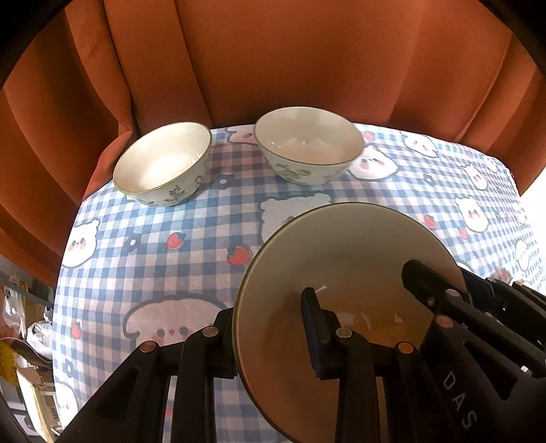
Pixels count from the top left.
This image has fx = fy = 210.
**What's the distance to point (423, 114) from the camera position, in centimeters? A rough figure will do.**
Maybe 30 cm.

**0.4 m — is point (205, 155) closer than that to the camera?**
Yes

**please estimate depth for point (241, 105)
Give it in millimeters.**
It's 297 mm away.

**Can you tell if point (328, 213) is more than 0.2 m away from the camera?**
No

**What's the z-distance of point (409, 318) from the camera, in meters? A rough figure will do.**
About 0.11 m.

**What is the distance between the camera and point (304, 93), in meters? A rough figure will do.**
Estimated at 0.29 m.

